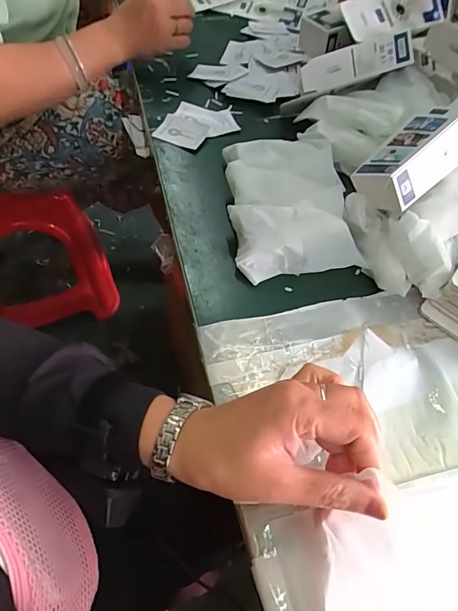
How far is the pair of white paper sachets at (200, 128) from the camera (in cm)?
55.7
